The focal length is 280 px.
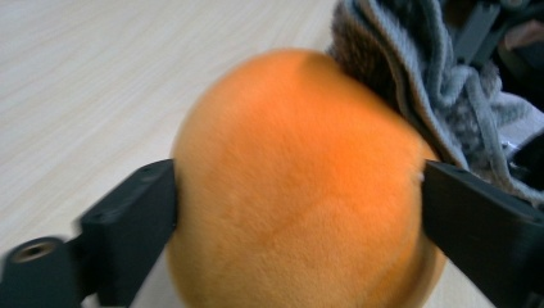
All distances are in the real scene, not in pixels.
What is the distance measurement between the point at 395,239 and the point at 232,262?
0.050m

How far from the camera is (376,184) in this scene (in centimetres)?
9.4

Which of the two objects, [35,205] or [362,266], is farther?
[35,205]

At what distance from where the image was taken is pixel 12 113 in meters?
0.204

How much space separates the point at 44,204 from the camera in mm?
163

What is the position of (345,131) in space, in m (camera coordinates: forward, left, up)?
(0.100, -0.026, 0.008)

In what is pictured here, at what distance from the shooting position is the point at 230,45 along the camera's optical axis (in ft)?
0.981

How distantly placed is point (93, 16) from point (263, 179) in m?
0.332

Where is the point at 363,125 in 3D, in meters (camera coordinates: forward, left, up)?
(0.103, -0.034, 0.011)

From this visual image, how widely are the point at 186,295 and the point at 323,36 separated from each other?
1.074 feet

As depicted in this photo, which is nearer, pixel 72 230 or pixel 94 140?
pixel 72 230

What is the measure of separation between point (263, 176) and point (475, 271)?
0.062m

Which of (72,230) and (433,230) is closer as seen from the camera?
(433,230)

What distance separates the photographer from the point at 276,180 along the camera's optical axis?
0.310 feet

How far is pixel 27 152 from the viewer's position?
0.184 metres

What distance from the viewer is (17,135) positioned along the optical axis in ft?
0.629

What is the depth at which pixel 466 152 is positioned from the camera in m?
0.120

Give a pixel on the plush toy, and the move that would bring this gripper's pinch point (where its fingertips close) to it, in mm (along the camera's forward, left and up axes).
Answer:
(295, 186), offset (-21, 2, -3)
